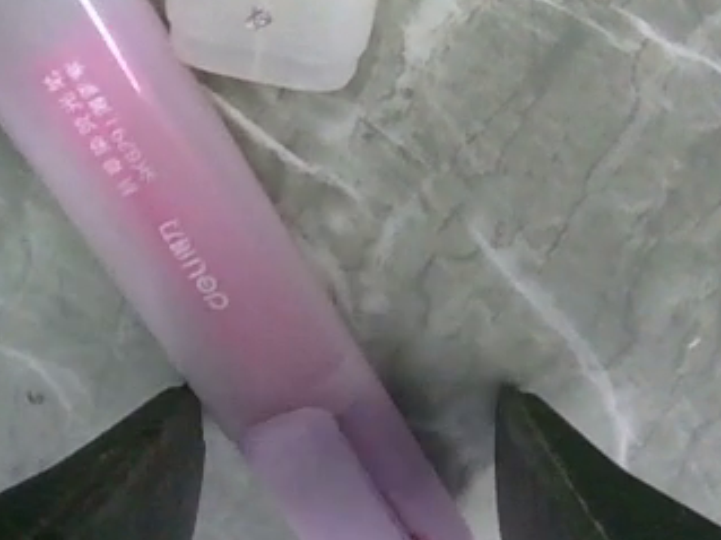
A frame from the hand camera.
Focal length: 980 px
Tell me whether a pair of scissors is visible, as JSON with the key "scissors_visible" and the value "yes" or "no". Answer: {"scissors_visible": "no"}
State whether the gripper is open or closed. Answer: Open
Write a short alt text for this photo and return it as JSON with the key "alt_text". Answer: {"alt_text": "A pink and purple deli-branded stationery item lying diagonally on a grey marbled surface, with dark gripper fingers at the bottom and a translucent white object at the top."}
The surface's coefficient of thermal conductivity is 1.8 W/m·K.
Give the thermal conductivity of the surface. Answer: 1.8 W/m·K
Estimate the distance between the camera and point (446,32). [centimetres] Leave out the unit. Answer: 12.1
